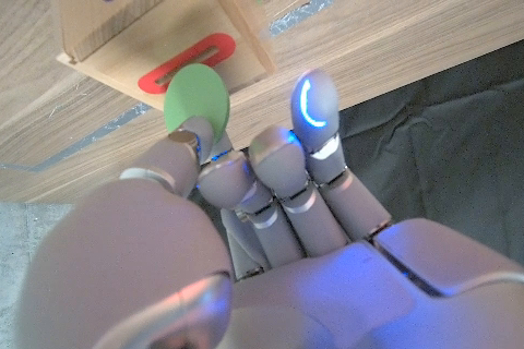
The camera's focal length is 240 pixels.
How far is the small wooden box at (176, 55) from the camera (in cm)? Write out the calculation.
True span ≈ 10.9 cm
Endpoints: (60, 55), (270, 55)
Apparent span = 270 − 60 = 210 px
Distance from the camera = focal length × true span ÷ apparent span = 240 × 10.9 ÷ 210 = 12.5 cm
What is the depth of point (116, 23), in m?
0.11
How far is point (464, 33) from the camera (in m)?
0.33
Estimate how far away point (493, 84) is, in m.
0.39
